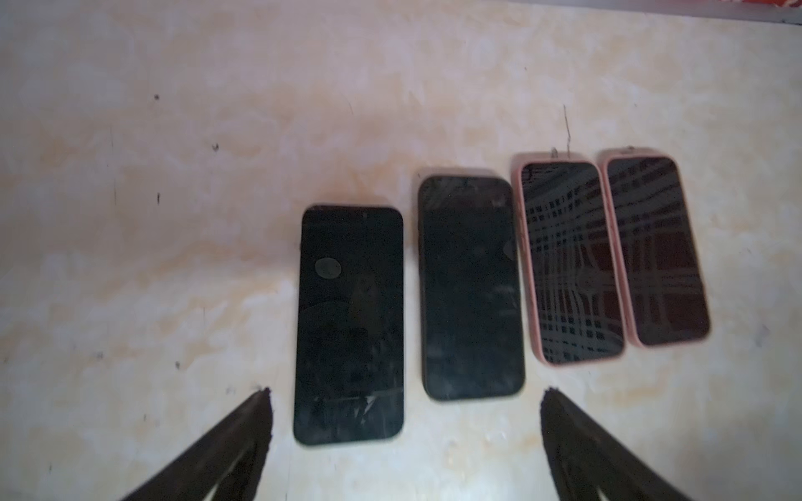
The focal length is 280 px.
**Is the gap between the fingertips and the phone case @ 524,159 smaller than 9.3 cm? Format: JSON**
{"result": false}

